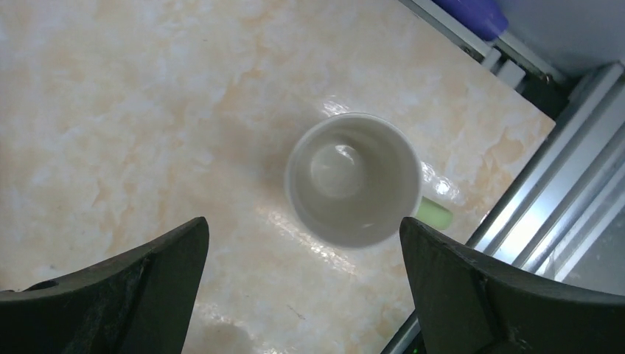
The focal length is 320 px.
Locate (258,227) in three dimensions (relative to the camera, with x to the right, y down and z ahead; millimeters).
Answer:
(-50, 44, 292)

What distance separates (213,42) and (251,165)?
0.365 feet

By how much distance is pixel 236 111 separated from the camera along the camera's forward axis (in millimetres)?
281

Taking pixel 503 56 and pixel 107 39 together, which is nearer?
pixel 107 39

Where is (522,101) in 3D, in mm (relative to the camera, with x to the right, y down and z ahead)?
(189, -70, 284)

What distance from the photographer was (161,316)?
3.96 inches

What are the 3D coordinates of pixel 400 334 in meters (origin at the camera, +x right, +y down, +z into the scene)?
(0.085, 0.150, 0.305)

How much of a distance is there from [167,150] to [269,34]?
5.34 inches

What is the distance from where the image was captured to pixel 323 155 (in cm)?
28.6

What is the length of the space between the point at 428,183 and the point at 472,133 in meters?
0.060

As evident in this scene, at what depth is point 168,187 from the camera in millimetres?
287

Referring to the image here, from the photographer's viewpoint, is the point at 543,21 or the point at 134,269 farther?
the point at 543,21

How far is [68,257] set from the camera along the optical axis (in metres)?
0.292

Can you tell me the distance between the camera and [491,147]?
0.287 m

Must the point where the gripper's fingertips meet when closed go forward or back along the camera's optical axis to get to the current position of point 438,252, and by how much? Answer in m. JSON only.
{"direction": "back", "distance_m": 0.043}

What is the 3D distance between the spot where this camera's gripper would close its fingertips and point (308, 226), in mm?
42

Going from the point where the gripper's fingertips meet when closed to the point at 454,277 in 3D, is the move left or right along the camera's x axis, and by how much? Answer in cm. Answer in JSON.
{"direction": "right", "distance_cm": 4.6}

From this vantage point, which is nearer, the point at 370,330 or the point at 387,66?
the point at 387,66

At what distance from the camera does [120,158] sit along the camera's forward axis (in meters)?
0.284

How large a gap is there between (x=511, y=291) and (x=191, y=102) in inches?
10.80

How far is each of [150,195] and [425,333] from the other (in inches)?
10.14

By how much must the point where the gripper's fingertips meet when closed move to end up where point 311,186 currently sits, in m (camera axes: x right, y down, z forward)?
(0.003, -0.014, 0.139)

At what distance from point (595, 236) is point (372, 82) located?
253 mm

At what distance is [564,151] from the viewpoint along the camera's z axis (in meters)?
0.287

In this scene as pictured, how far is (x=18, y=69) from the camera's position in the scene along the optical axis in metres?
0.274
